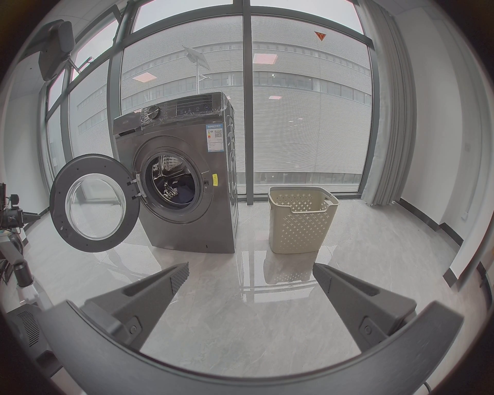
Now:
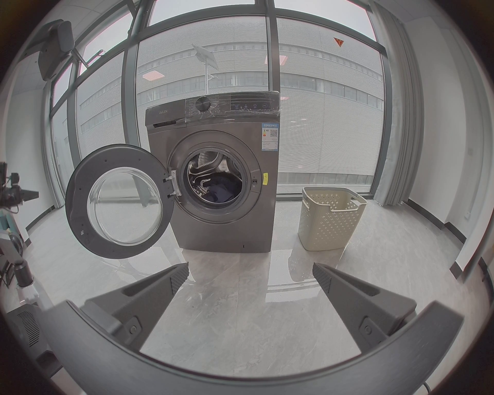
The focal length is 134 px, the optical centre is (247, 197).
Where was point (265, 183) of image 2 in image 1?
[215, 185]
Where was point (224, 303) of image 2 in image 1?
[181, 299]
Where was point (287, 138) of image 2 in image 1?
[263, 137]
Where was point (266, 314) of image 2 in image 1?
[218, 314]
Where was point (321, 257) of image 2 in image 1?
[289, 261]
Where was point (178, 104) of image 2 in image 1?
[136, 114]
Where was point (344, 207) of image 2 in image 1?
[316, 208]
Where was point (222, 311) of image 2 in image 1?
[178, 307]
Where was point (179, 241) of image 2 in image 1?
[151, 240]
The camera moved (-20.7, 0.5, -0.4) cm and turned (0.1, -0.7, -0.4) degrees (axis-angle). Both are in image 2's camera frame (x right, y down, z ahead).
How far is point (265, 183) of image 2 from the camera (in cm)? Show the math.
Same point in image 1: (215, 185)
Lens distortion: small
With the camera's turn undone = (215, 185) rotated by (-0.1, 0.7, 0.4) degrees = (217, 185)
Disparity in x = 217 - 265 = -48 px
Pixels from centre = 217 - 247 = -30 px
Depth = (focal length * move right - pixels from centre * move ahead) / disparity = (134 * (-20.7) - (-30) * (-0.4)) / (-48) = (-2773.8 - 12) / (-48) = -2785.8 / (-48) = 58.0 cm
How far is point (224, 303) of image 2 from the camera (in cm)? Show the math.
Same point in image 1: (181, 299)
Lens distortion: too large to triangulate
Depth ≈ 50.8 cm
